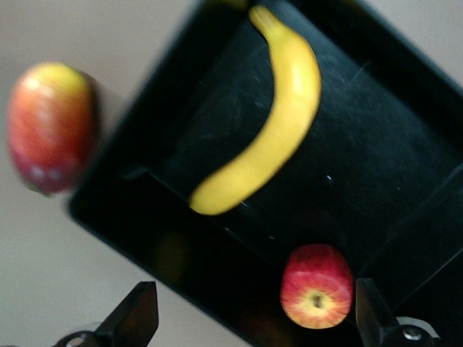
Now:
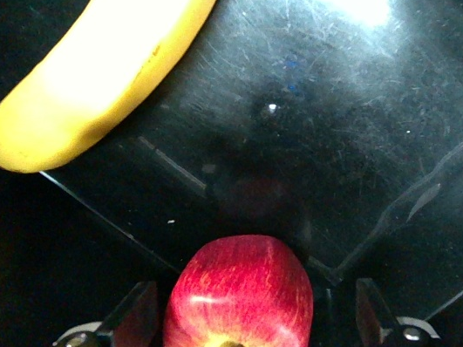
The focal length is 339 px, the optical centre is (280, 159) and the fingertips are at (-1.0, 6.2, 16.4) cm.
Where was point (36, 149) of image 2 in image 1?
[219, 204]
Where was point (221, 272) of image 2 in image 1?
[310, 261]
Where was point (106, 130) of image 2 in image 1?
[250, 194]
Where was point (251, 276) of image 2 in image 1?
[325, 262]
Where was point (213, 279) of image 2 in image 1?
[307, 264]
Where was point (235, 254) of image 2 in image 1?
[314, 252]
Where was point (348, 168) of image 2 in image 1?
[368, 207]
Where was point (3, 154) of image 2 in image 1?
[203, 207]
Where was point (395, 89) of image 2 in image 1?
[390, 167]
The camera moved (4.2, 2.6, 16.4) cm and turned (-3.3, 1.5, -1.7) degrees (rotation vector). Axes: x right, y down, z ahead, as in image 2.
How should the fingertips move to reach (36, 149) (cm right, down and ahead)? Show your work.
In image 1: (219, 204)
Lens distortion: small
Corrected for the turn = (219, 204) rotated by (3.3, -1.5, 1.7) degrees = (209, 182)
Shift in x = 209 − 36 = 173 px
Pixels from centre = 209 − 280 = -71 px
Depth = (focal length × move right − pixels from centre × move ahead) ÷ shift = (339 × 4.2 − (-71) × 16.4) ÷ 173 = (1423.8 − (-1164.4)) ÷ 173 = 2588.2 ÷ 173 = 15.0 cm
Right of the camera = (x − centre x) × depth ÷ focal length = (36 − 280) × 15.0 ÷ 339 = -10.8 cm
Down from the camera = (y − centre y) × depth ÷ focal length = (149 − 159) × 15.0 ÷ 339 = -0.4 cm
Offset = (right, down, depth) − fingertips = (-10.8, -0.4, 15.0) − (-1.0, 6.2, 16.4) = (-9.8, -6.6, -1.4) cm
Would the fingertips close on that exact spot? no
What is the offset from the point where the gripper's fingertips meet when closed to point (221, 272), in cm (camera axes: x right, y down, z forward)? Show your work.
In image 1: (310, 261)
Lens distortion: small
Corrected for the turn = (310, 261) rotated by (3.3, -1.5, 1.7) degrees = (298, 241)
Shift in x = 298 − 221 = 77 px
Pixels from centre = 298 − 280 = 18 px
Depth = (focal length × move right − pixels from centre × move ahead) ÷ shift = (339 × 4.2 − 18 × 16.4) ÷ 77 = (1423.8 − 295.2) ÷ 77 = 1128.6 ÷ 77 = 14.7 cm
Right of the camera = (x − centre x) × depth ÷ focal length = (221 − 280) × 14.7 ÷ 339 = -2.6 cm
Down from the camera = (y − centre y) × depth ÷ focal length = (272 − 159) × 14.7 ÷ 339 = 4.9 cm
Offset = (right, down, depth) − fingertips = (-2.6, 4.9, 14.7) − (-1.0, 6.2, 16.4) = (-1.6, -1.3, -1.7) cm
Would the fingertips close on that exact spot? maybe
